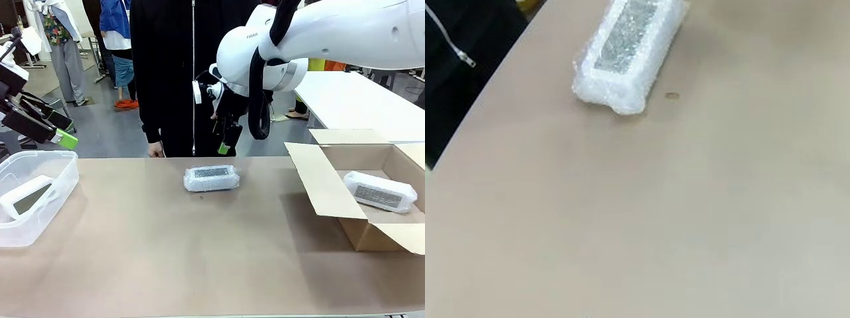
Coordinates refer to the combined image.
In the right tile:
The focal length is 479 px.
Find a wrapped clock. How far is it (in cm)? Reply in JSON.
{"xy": [630, 42], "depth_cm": 51.7}
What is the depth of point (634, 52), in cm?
51.4
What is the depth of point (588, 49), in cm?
52.5
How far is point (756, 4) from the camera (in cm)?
58.6
